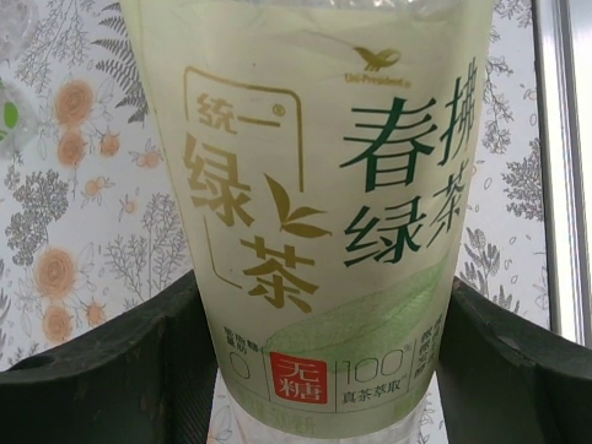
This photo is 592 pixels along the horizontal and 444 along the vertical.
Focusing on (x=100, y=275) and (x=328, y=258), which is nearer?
(x=328, y=258)

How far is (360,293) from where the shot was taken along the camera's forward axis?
8.4 centimetres

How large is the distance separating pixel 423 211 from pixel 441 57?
0.025 meters

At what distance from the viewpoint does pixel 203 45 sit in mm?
64

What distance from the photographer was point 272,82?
0.206 feet

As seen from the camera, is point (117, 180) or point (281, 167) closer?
point (281, 167)

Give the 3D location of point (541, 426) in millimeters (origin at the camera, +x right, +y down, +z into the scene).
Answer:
(36, 30, 70)

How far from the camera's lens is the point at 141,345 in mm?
85

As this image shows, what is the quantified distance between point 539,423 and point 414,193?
3.9cm

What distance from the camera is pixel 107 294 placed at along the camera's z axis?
39.3cm

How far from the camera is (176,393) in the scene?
100 mm

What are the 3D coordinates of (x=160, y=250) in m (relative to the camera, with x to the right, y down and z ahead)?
(-0.106, 0.022, 0.382)

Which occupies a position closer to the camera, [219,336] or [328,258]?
[328,258]

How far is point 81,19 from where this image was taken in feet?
1.417

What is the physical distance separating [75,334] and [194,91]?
1.262 feet

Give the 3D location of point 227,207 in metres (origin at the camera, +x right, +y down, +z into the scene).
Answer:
(-0.011, -0.002, 0.078)

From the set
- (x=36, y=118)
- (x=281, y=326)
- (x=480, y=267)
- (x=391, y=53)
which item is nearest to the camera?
(x=391, y=53)

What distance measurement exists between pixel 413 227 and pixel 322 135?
0.076ft

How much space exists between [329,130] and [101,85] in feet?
1.329

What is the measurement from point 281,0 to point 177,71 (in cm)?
1.8

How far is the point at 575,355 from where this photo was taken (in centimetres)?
7.8

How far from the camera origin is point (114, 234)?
397mm

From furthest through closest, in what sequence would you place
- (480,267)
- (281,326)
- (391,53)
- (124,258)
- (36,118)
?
(36,118)
(124,258)
(480,267)
(281,326)
(391,53)
